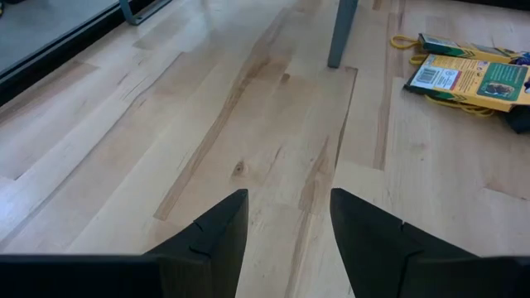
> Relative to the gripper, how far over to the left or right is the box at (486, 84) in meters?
Right: 0.223 metres
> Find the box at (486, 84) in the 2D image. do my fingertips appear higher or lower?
Lower
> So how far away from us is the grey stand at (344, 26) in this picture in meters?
0.298 metres
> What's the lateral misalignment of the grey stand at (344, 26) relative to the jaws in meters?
Right: 0.075 metres
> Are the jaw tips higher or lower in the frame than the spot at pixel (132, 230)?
Higher
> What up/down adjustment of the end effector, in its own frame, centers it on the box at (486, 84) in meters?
Up: 0.027 metres
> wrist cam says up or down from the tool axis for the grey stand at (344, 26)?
Up
